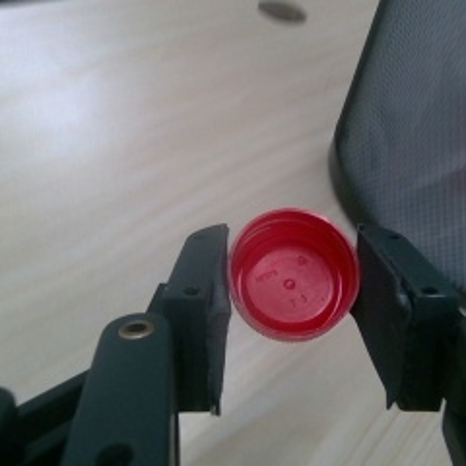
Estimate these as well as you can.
More than 0.014 meters wide: is that true of the red bottle cap? Return a boolean.
True
Estimate depth: the red bottle cap.
Around 0.095 meters.
